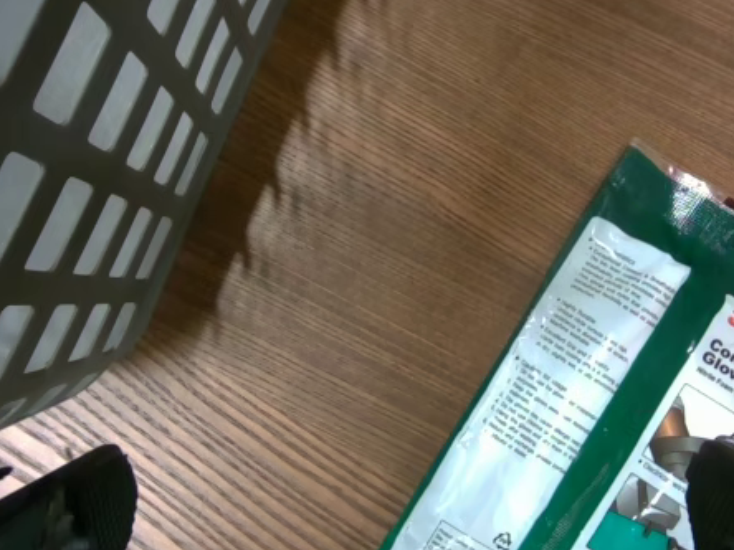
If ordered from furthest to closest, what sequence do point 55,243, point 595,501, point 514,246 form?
point 514,246, point 595,501, point 55,243

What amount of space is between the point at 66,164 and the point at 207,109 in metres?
0.080

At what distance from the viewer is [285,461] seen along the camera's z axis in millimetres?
259

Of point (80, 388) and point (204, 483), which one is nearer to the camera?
point (80, 388)

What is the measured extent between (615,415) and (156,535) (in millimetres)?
223

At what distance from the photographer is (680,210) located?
0.249 metres

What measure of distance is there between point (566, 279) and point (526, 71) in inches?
4.23

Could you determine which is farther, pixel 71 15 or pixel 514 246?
pixel 514 246

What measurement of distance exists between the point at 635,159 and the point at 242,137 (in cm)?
19.6

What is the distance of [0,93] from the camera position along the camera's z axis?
0.379ft

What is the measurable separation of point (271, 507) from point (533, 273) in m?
0.169

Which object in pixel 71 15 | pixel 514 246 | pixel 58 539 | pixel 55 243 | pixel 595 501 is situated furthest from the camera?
pixel 514 246

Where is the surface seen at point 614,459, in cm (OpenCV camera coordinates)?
(11.1, 8.3, 22.9)

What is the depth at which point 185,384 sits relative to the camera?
267mm

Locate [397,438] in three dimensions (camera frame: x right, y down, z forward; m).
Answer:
(0.015, 0.078, 0.255)

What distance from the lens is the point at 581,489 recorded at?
228mm

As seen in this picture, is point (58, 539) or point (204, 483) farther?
point (204, 483)

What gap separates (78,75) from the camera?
0.442 ft

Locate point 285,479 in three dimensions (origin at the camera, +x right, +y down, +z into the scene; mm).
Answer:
(-39, 98, 259)

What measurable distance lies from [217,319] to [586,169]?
7.71 inches

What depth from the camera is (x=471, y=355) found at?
0.255 m

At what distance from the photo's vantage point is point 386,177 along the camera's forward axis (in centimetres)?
26.7

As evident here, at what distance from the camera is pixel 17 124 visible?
0.123 m
